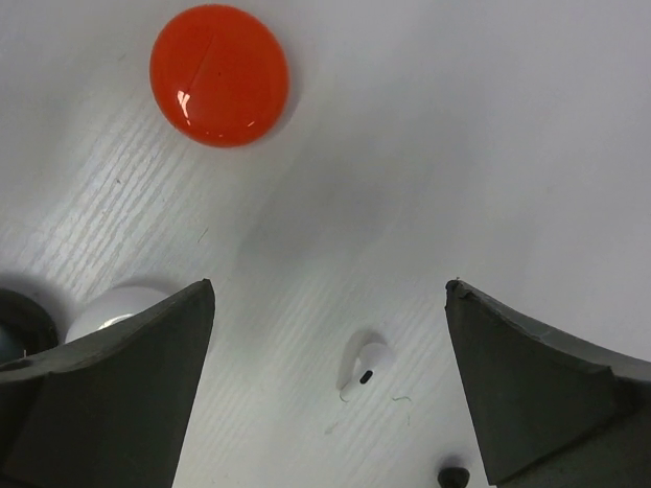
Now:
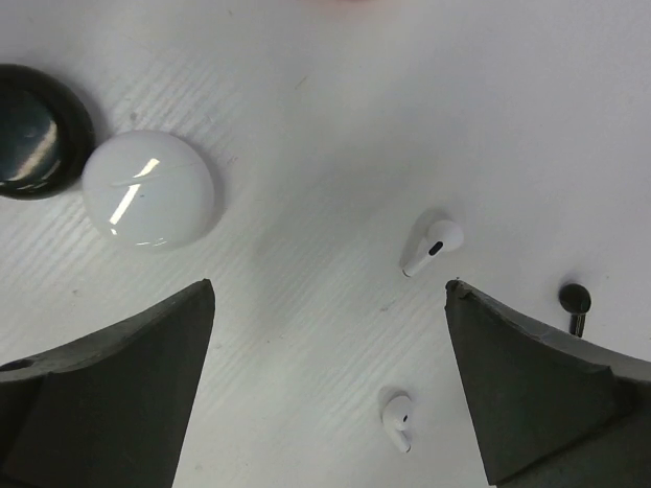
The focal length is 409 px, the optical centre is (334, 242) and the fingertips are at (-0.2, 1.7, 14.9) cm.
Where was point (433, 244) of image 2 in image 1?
[363, 371]
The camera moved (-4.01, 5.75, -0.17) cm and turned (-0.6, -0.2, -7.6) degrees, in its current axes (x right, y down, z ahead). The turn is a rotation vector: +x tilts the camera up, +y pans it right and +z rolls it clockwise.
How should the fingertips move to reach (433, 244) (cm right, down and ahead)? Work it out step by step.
Match in image 1: (363, 371)
Lens distortion: small
Corrected for the turn = (363, 371) rotated by (0.6, 0.2, 7.6) degrees = (347, 369)
Parallax in y = 369 − 244 = 125 px
Pixels from centre = 369 − 242 = 127 px
Depth = (focal length × move down − pixels from centre × move ahead) ÷ parallax = (409 × 5.75 − 127 × (-0.17)) ÷ 125 = (2351.75 − (-21.59)) ÷ 125 = 2373.34 ÷ 125 = 19.0 cm
Right of the camera = (x − centre x) × depth ÷ focal length = (433 − 334) × 19.0 ÷ 409 = 4.6 cm
Down from the camera = (y − centre y) × depth ÷ focal length = (244 − 242) × 19.0 ÷ 409 = 0.1 cm
From the fingertips = (right, down, depth) − fingertips = (4.6, 0.1, 19.0) − (-0.2, 1.7, 14.9) = (4.8, -1.6, 4.1) cm
Is that point where the fingertips would close? no
